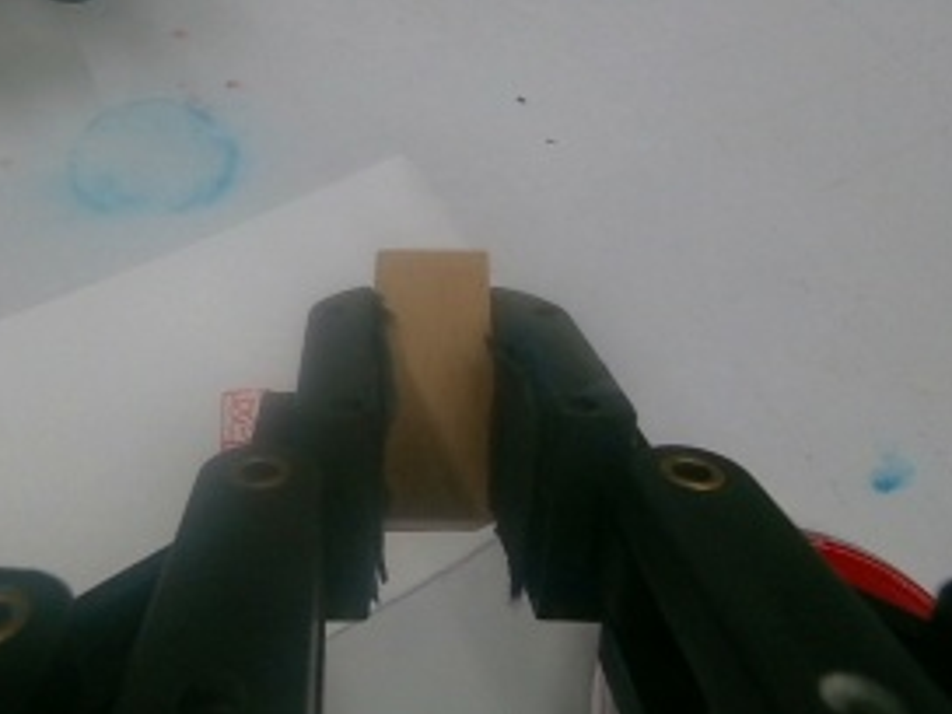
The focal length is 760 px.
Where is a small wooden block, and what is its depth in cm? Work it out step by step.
Pixel: (435, 386)
Opposite edges: (434, 250), (434, 530)
Apparent span = 530 - 250 = 280 px
Physical span ≈ 3.8 cm
Depth = focal length · physical span / apparent span = 760 · 3.8 / 280 = 10.3 cm
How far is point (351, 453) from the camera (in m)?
0.078
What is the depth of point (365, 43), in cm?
24.7
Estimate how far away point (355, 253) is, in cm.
20.6
